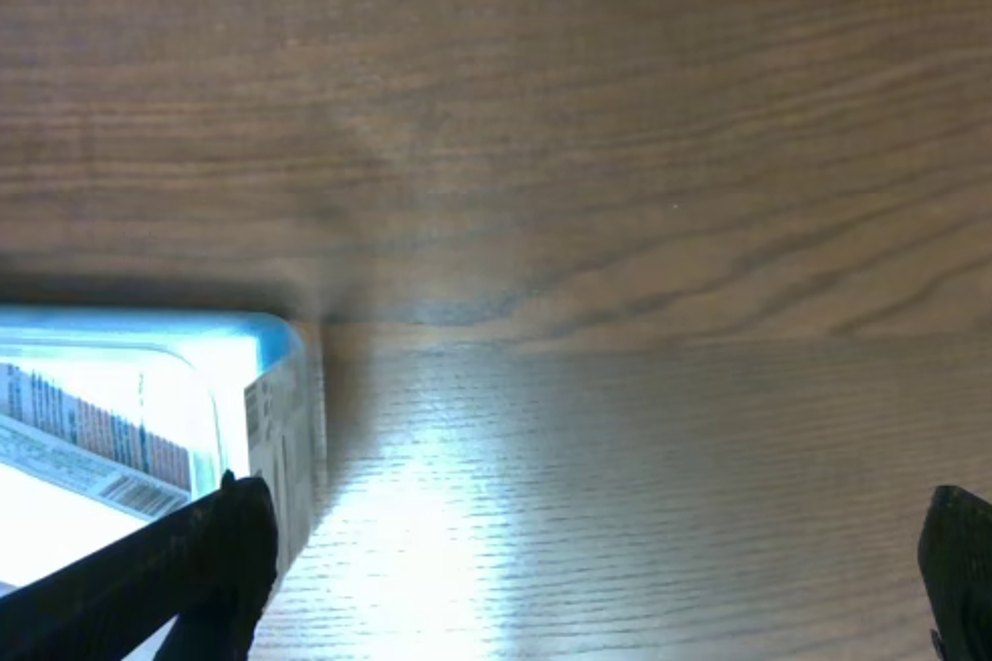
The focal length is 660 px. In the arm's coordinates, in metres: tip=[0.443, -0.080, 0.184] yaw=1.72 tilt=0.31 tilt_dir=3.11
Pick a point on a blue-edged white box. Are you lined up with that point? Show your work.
Blue-edged white box: at (138, 420)
Going straight down, the gripper lands at: (573, 322)
Error right in the picture: about -0.168 m
Error up in the picture: about -0.033 m
Picture right, in the arm's axes = (cos(yaw), sin(yaw)) = (cos(1.72), sin(1.72)) = (-0.149, 0.989)
Picture up, in the arm's axes = (-sin(yaw), cos(yaw)) = (-0.989, -0.149)
Move = error right * picture right + error up * picture up = -0.168 * (-0.149, 0.989) + (-0.033) * (-0.989, -0.149) = (0.058, -0.161) m
New position = tip + move = (0.443, -0.080) + (0.058, -0.161) = (0.501, -0.241) m
Distance to move = sqrt(0.058^2 + (-0.161)^2) = 0.171 m
Lined up (within 0.02 m)? 0.171 >= 0.02, so no
